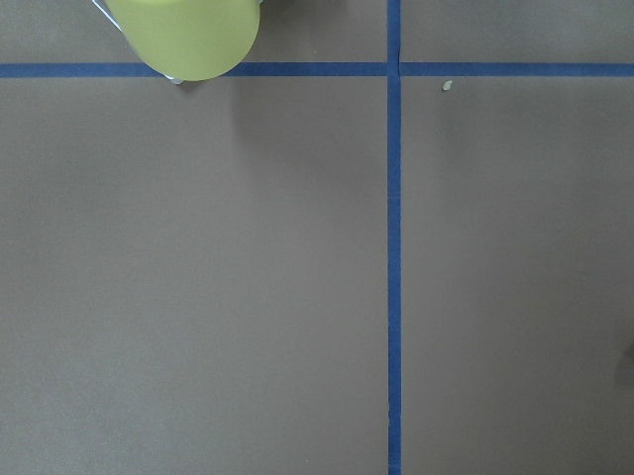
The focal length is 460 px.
In this image, the depth of the spot at pixel <237, 416> is roughly 0.349 meters.
Looking through the camera, the spot at pixel <452, 294> is about 0.349 meters away.
The scene depth at the spot at pixel <472, 257> is 0.347 meters.
Measured point to point, the spot at pixel <347, 233> and the spot at pixel <452, 294> are 0.093 meters apart.
Relative to the camera, the spot at pixel <613, 169> sits at a depth of 0.347 meters.
The camera is separated from the spot at pixel <235, 327> by 0.344 meters.
The distance from the camera to the spot at pixel <358, 299> comes out to 0.346 meters.
